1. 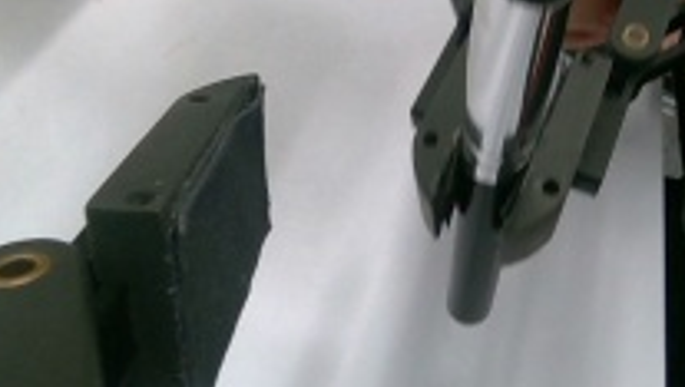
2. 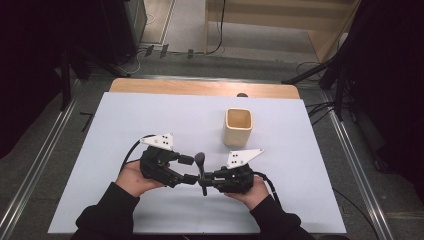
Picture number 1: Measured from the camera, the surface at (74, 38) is twenty-five centimetres away.
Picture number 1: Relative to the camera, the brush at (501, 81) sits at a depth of ten centimetres.
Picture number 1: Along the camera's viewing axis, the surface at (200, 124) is nine centimetres out.
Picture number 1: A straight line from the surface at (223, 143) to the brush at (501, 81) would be four centimetres long.
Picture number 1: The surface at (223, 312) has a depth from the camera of nine centimetres.
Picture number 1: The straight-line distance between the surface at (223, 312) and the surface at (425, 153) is five centimetres.
